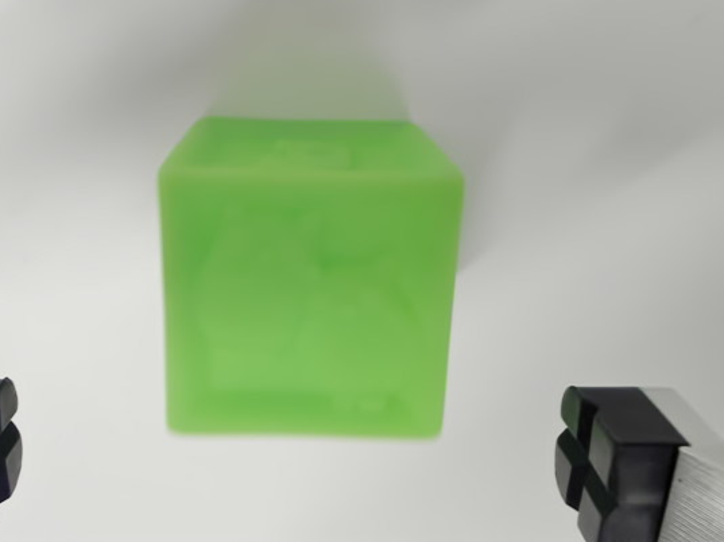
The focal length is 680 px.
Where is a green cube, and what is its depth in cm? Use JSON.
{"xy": [312, 232], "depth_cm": 12.5}
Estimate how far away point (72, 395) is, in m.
0.195
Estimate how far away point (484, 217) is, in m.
0.178
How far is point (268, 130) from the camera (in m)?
0.158
